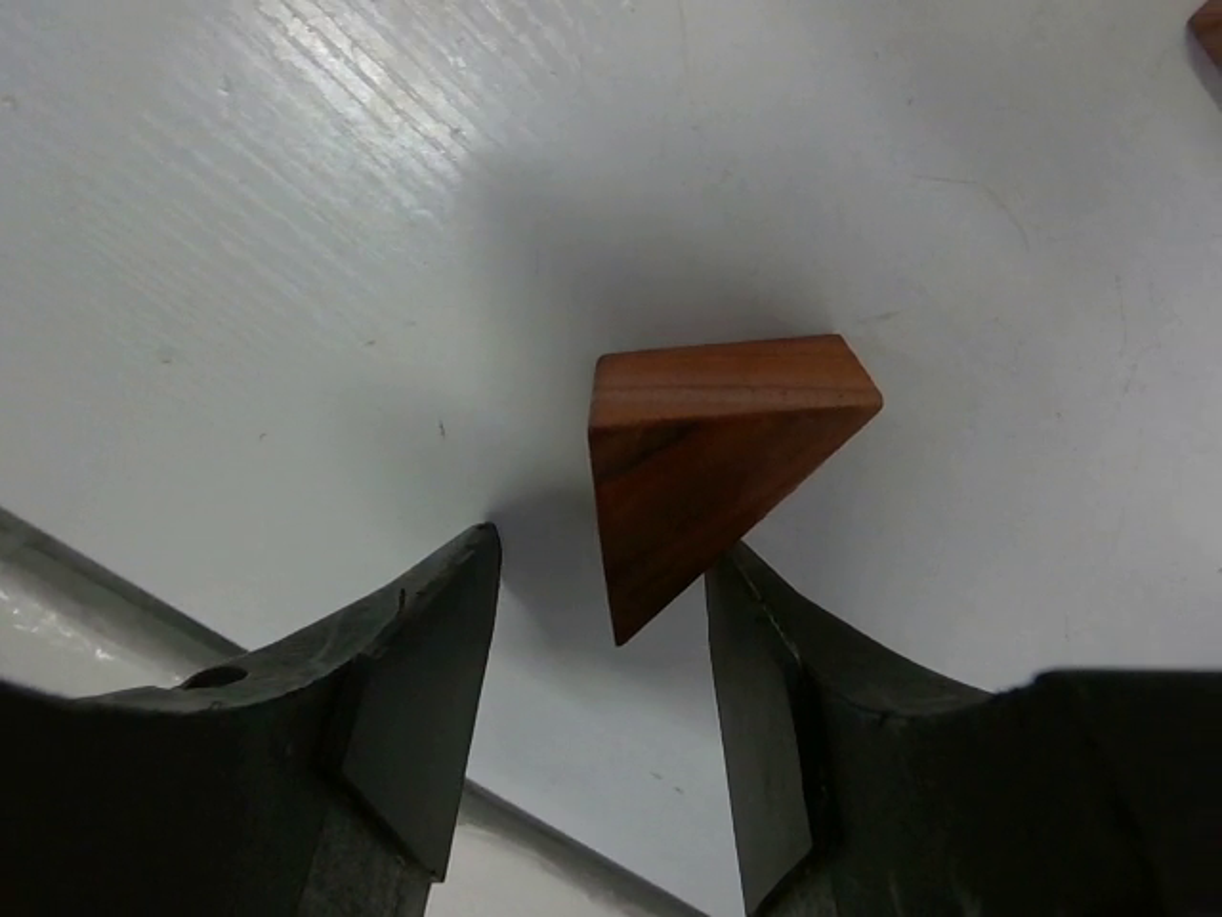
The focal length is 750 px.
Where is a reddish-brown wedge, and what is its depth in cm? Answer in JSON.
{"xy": [707, 434], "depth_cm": 10.8}
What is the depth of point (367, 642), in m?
0.087
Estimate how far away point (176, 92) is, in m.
0.114
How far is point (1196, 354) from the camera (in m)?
0.130
